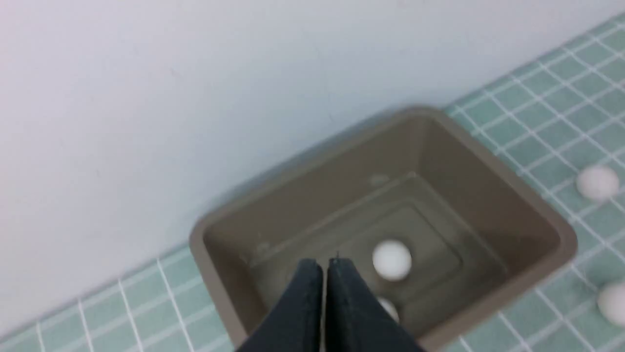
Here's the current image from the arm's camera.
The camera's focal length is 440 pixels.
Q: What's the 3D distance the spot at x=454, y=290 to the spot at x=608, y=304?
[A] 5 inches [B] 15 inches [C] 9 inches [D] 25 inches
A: [A]
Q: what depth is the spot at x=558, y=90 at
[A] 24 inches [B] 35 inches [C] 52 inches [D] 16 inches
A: [A]
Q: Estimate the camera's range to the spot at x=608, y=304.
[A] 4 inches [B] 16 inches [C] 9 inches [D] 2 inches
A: [B]
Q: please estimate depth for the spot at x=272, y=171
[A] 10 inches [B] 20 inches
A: [B]
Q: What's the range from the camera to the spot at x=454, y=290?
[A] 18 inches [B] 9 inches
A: [A]
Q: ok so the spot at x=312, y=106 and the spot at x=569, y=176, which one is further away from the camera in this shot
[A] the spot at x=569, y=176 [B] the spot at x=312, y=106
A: [A]
